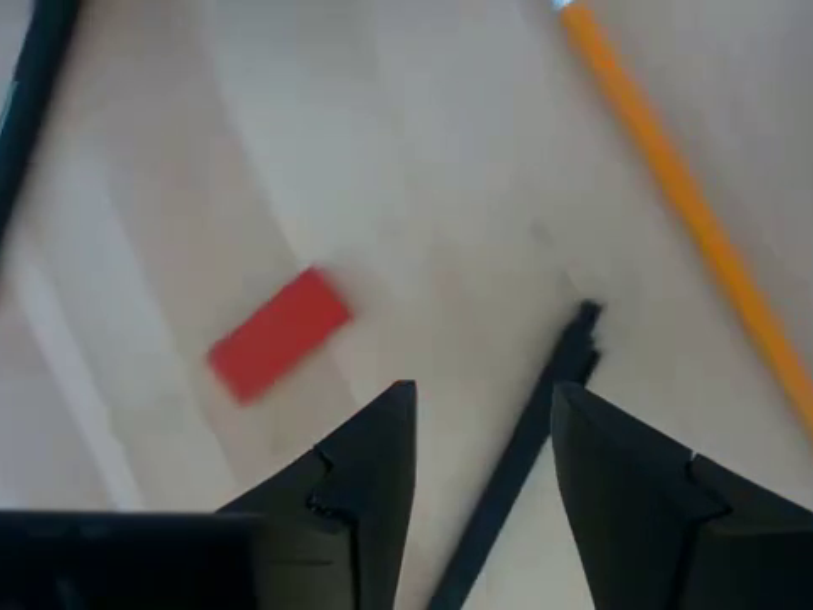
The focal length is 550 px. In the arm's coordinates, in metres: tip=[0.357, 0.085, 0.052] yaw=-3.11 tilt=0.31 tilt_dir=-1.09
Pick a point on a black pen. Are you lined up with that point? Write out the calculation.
Black pen: pixel (520, 444)
Going straight down, the gripper lands at: (498, 361)
Error right in the image ≈ 0.007 m
Error up in the image ≈ -0.024 m
Image right, in the arm's axes = (cos(yaw), sin(yaw)) = (cos(-3.11), sin(-3.11)) = (-1.000, -0.032)
Image up, in the arm's axes = (-sin(yaw), cos(yaw)) = (0.032, -1.000)
Move = error right · image right + error up · image up = 0.007 · (-1.000, -0.032) + (-0.024) · (0.032, -1.000) = (-0.008, 0.024) m
Target = tip + move = (0.357, 0.085) + (-0.008, 0.024) = (0.349, 0.109) m
Length of the move = √((-0.008)² + 0.024²) = 0.025 m
Lined up (within 0.02 m)? 0.025 ≥ 0.02, so no
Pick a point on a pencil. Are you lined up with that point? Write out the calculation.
Pencil: pixel (708, 243)
Going straight down, the gripper lands at: (498, 361)
Error right in the image ≈ 0.060 m
Error up in the image ≈ 0.035 m
Image right, in the arm's axes = (cos(yaw), sin(yaw)) = (cos(-3.11), sin(-3.11)) = (-1.000, -0.032)
Image up, in the arm's axes = (-sin(yaw), cos(yaw)) = (0.032, -1.000)
Move = error right · image right + error up · image up = 0.060 · (-1.000, -0.032) + 0.035 · (0.032, -1.000) = (-0.059, -0.037) m
Target = tip + move = (0.357, 0.085) + (-0.059, -0.037) = (0.298, 0.048) m
Length of the move = √((-0.059)² + (-0.037)²) = 0.070 m
Lined up (within 0.02 m)? 0.070 ≥ 0.02, so no
